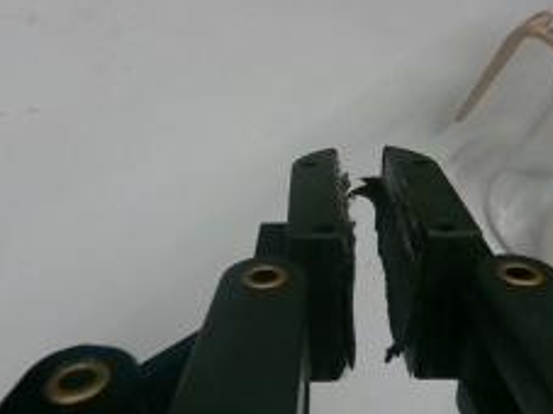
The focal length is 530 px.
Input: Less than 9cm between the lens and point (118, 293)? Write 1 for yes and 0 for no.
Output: 0
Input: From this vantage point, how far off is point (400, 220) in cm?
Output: 8.7
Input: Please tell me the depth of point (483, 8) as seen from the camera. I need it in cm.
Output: 37.5
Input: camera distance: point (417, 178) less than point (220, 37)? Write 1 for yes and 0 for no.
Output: 1
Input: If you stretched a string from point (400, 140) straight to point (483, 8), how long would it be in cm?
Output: 16.6
